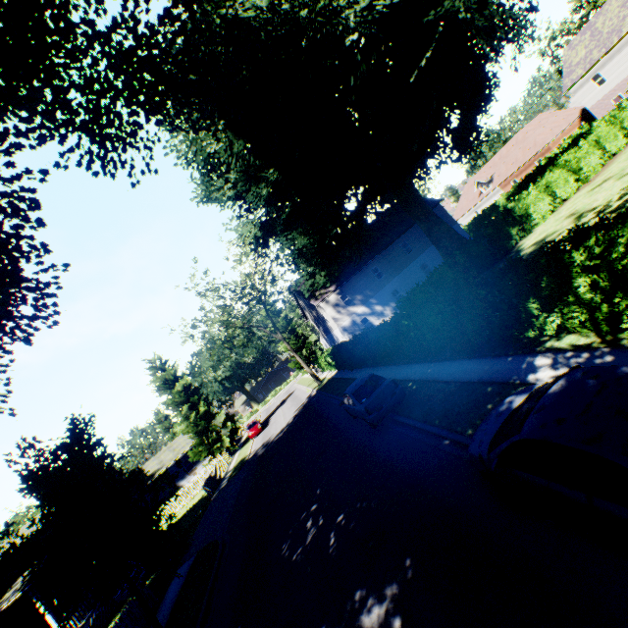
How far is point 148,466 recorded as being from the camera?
138 ft

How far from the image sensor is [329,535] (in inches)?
339

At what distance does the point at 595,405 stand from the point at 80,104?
52.6 ft

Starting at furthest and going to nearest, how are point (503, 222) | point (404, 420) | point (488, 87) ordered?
point (488, 87)
point (503, 222)
point (404, 420)

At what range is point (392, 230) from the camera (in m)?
39.0

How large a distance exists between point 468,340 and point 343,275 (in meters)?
25.4

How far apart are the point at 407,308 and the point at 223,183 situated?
779 inches

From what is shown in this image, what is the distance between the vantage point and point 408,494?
24.9ft

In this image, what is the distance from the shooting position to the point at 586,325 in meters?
7.64

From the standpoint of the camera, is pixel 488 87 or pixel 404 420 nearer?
pixel 404 420

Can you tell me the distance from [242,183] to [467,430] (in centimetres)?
2224

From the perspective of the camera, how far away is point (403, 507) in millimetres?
7301

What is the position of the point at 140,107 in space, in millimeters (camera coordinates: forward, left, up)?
(11383, 6278, 7488)

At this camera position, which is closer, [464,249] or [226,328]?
[464,249]

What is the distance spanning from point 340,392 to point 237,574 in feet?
45.1

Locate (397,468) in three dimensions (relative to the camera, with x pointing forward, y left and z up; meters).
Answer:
(8.91, -2.38, -4.39)

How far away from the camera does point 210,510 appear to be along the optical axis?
2203 centimetres

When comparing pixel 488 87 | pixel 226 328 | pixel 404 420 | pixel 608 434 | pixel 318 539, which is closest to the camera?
pixel 608 434

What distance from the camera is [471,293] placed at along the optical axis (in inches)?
397

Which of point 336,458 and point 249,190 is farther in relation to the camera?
point 249,190

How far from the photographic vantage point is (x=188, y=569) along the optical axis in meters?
14.5

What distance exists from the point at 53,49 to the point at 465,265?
23336 mm

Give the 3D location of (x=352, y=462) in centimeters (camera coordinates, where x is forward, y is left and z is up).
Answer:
(1146, -141, -543)
